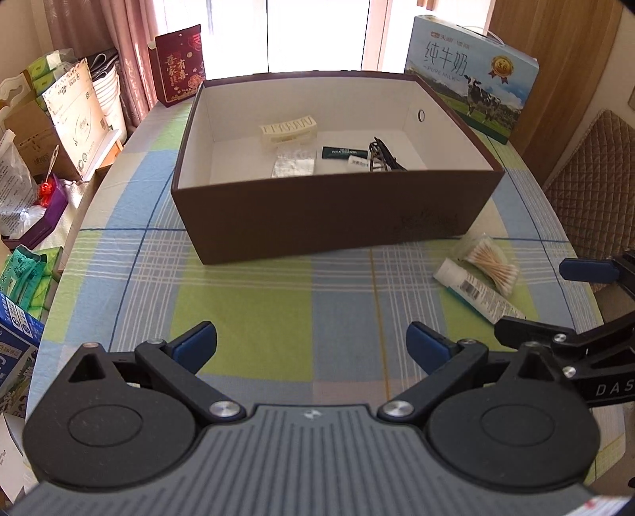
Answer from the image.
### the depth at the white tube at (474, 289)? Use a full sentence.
The white tube at (474, 289) sits 29.7 cm from the camera.

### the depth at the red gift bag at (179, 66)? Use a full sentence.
The red gift bag at (179, 66) sits 46.5 cm from the camera.

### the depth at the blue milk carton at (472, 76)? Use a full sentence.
The blue milk carton at (472, 76) sits 45.4 cm from the camera.

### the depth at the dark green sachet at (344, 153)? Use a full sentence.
The dark green sachet at (344, 153) sits 42.8 cm from the camera.

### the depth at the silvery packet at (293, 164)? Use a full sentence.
The silvery packet at (293, 164) sits 38.6 cm from the camera.

